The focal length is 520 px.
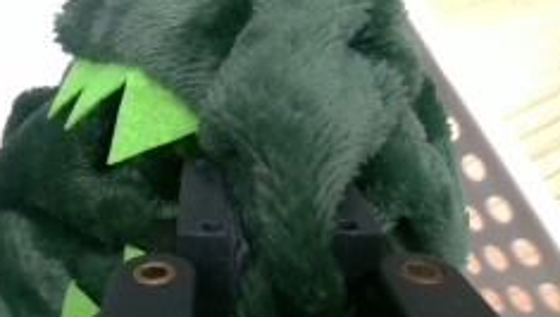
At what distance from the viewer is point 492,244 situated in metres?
0.173

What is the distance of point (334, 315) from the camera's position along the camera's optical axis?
3.11 inches

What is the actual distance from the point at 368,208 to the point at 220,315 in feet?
0.098

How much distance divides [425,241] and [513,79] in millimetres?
173

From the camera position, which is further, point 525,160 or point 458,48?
point 458,48

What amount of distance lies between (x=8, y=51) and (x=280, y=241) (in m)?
0.189

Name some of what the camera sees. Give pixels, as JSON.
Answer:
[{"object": "green plush toy", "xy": [260, 79]}]

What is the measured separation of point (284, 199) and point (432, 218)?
0.033m

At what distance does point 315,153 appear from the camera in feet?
0.271

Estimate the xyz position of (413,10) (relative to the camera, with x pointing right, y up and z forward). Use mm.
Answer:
(39, 44, 162)

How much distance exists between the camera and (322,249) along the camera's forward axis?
8.0cm

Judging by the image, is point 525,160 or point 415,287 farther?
point 525,160

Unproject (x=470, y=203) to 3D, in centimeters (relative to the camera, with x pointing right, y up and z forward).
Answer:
(5.9, -1.4, 17.3)

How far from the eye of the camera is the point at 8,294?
4.58 inches

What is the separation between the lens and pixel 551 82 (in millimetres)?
250

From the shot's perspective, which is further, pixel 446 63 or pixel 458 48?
pixel 458 48

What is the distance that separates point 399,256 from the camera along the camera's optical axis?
8.1 cm

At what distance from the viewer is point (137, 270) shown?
0.237 ft
